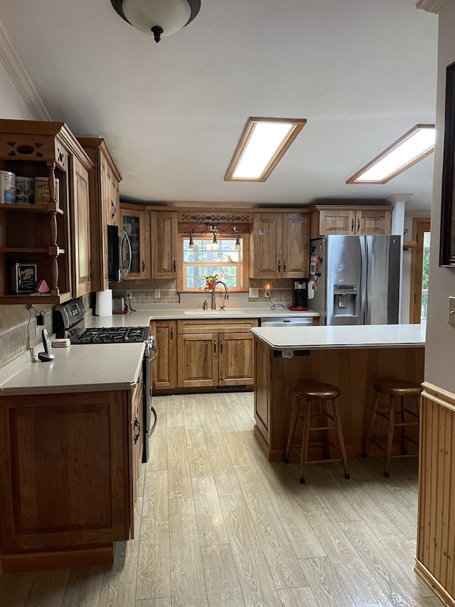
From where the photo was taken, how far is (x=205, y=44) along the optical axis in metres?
2.01

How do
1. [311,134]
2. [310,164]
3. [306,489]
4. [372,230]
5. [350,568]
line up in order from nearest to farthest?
[350,568], [306,489], [311,134], [310,164], [372,230]

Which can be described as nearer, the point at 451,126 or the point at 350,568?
the point at 451,126

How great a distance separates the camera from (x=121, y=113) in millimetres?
2727

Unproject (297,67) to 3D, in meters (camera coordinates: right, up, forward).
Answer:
(0.38, 1.28, 2.24)

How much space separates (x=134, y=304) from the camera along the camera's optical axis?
200 inches

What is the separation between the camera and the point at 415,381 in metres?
3.18

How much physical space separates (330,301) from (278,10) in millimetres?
3296

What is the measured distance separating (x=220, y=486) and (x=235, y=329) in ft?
7.08

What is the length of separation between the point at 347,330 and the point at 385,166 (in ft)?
6.06

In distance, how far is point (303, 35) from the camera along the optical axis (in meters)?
1.96

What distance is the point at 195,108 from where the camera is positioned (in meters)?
2.71

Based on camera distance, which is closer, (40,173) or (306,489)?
(40,173)

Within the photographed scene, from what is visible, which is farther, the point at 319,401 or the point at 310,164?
the point at 310,164

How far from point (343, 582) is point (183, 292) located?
3.79m

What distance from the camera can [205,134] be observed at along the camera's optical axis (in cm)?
313

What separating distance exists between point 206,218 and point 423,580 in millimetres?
4119

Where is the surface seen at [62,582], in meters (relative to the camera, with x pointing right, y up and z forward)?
(-0.74, -1.25, 1.85)

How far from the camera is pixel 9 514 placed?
1.87m

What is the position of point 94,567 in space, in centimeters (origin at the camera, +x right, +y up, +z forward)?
(-63, -125, 195)

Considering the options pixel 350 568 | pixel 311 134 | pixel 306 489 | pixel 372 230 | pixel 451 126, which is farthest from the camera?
pixel 372 230

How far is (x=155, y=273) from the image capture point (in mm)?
4812

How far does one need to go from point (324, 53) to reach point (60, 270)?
180 cm
